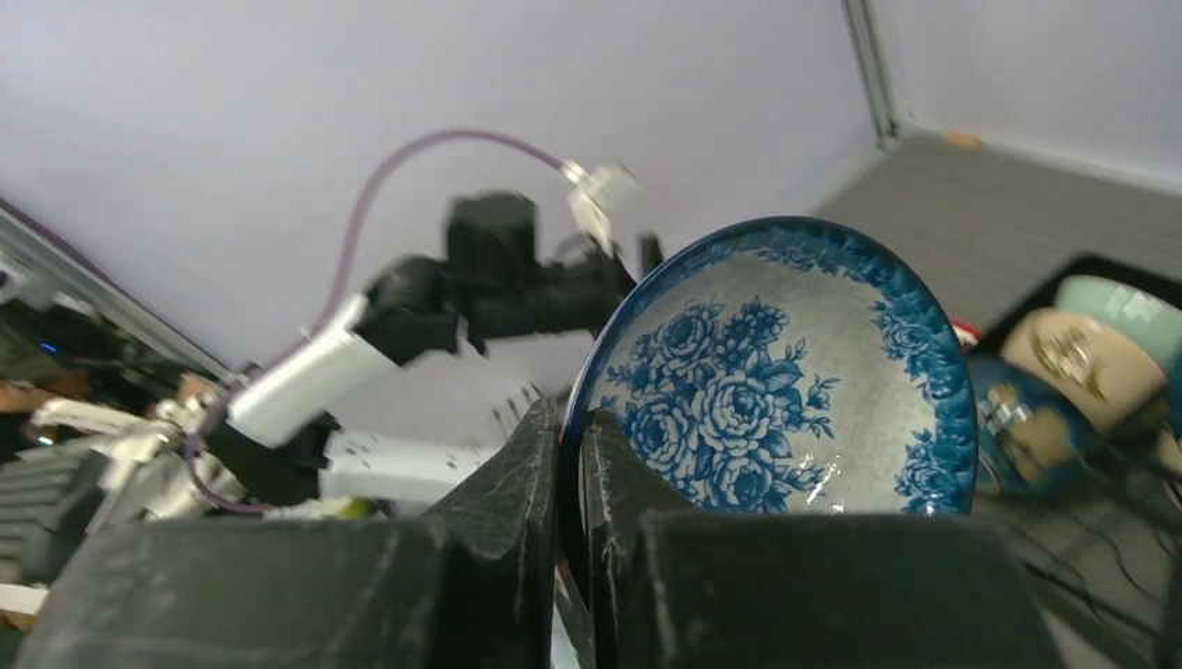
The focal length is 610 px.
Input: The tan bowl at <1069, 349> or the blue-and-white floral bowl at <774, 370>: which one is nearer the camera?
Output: The blue-and-white floral bowl.
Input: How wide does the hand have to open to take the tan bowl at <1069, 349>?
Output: 60 millimeters.
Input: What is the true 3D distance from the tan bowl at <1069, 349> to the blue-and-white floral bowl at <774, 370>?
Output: 438 millimeters.
